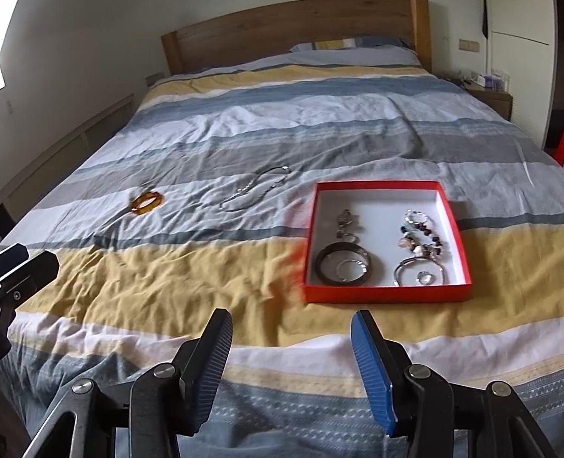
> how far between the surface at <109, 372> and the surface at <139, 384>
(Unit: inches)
11.1 inches.
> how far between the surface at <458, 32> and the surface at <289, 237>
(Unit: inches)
82.4 inches.
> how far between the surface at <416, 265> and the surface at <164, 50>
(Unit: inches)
87.2 inches.
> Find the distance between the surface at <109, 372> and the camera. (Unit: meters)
0.262 meters.
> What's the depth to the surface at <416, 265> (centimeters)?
35.2 centimeters.
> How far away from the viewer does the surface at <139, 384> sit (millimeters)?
66 millimeters.
